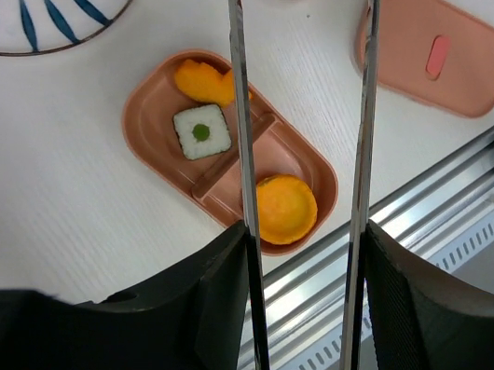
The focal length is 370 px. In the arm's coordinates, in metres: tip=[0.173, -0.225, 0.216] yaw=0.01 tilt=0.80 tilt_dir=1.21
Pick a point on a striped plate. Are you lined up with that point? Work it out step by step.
Striped plate: pixel (58, 1)
Spot straight below the gripper: (233, 175)
Error right in the image ≈ -0.125 m
Error up in the image ≈ 0.137 m
Image right, in the arm's axes = (cos(yaw), sin(yaw)) = (cos(0.01), sin(0.01)) = (1.000, 0.010)
Image up, in the arm's axes = (-sin(yaw), cos(yaw)) = (-0.010, 1.000)
Move = error right × image right + error up × image up = -0.125 × (1.000, 0.010) + 0.137 × (-0.010, 1.000) = (-0.126, 0.136) m
New position = tip + move = (0.173, -0.225) + (-0.126, 0.136) = (0.047, -0.089) m
Length of the move = √((-0.126)² + 0.136²) = 0.185 m
Lined up (within 0.02 m)? 0.185 ≥ 0.02, so no
